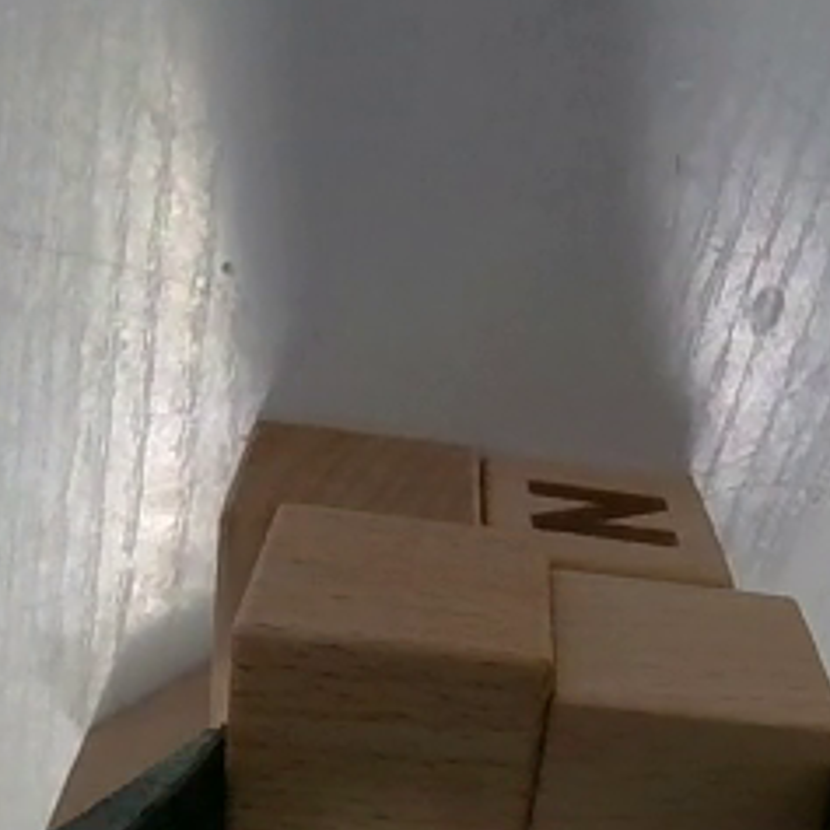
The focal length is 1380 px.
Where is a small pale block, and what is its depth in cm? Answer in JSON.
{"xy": [695, 747], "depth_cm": 13.3}
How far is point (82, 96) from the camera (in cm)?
15.6
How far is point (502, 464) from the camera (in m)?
0.178
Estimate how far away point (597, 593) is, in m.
0.149
